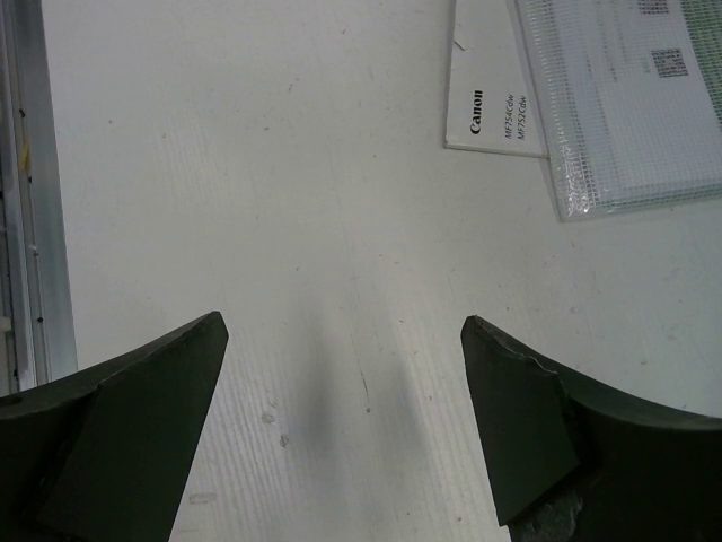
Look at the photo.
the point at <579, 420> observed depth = 0.072 metres.
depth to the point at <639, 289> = 0.259 metres.
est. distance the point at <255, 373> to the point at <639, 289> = 0.229 metres.
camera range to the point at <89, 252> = 0.264 metres.
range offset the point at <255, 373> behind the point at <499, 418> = 0.134 metres.
